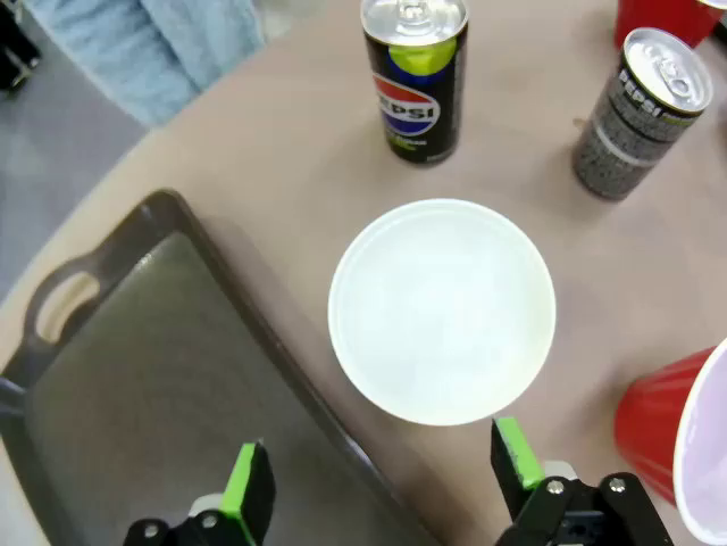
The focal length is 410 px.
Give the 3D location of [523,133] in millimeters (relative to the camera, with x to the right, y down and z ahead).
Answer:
(111, -101, 259)

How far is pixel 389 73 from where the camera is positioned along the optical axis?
0.588 ft

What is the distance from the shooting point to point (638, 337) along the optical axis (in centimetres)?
21.8

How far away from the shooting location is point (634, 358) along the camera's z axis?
0.216m

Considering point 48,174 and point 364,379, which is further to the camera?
point 48,174

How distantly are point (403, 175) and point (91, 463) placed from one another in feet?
1.059

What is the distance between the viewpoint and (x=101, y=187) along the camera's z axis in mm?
314

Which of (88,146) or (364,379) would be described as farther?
(88,146)

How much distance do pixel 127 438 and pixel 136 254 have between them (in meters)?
0.138

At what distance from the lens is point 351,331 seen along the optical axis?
202 mm

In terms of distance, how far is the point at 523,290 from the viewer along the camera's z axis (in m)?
0.197

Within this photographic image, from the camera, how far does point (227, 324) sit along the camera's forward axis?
0.850ft

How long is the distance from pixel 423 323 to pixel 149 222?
0.686 feet

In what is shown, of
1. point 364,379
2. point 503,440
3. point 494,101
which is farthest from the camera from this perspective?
point 494,101

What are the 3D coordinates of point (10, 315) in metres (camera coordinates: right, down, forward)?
(-0.355, 0.037, 0.304)

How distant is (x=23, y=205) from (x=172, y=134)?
5.160 ft

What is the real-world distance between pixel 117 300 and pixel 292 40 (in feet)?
0.849

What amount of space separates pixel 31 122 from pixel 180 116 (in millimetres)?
1876

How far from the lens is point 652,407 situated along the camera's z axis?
0.521 ft

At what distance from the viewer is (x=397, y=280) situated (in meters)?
0.211

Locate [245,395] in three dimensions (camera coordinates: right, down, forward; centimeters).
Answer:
(-7.4, 7.3, 24.6)

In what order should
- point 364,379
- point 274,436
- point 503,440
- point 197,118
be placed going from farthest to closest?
point 197,118
point 274,436
point 364,379
point 503,440

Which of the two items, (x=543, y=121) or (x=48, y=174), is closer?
(x=543, y=121)
